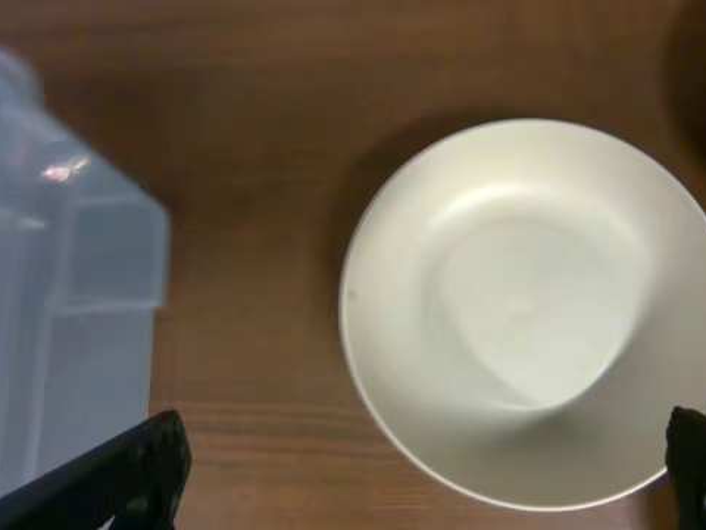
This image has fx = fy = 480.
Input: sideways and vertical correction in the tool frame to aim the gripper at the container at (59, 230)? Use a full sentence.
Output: Move the gripper 232 millimetres to the left and 36 millimetres down.
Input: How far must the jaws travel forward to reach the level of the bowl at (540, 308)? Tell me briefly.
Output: Looks like 180 millimetres.
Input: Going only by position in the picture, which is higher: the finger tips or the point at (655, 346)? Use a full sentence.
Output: The point at (655, 346) is higher in the picture.
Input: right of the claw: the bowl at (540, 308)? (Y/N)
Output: Y
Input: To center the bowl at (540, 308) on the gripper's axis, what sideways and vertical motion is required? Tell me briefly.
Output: Go 74 millimetres to the right and 73 millimetres down.
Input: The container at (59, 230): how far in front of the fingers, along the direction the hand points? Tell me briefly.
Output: 214 millimetres.
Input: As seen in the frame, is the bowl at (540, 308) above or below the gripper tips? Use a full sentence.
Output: The bowl at (540, 308) appears above the gripper tips in the frame.
